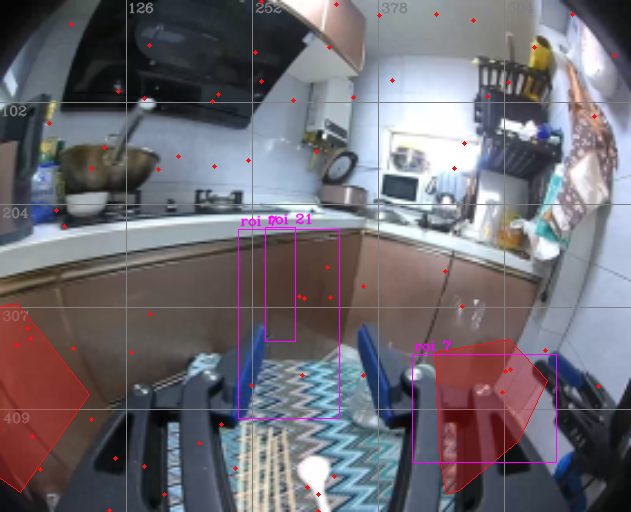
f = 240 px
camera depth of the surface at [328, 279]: 100.1 centimeters
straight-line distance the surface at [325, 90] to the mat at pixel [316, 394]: 160.9 centimeters
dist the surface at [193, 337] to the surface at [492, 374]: 126.7 centimeters
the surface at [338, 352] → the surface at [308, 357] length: 35.6 centimeters
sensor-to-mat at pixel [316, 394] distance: 48.5 centimeters
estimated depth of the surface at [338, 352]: 135.3 centimeters
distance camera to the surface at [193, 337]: 52.0 centimeters
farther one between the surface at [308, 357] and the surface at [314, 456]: The surface at [308, 357]
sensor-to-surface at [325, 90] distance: 125.9 centimeters
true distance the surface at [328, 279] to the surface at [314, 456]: 72.9 centimeters
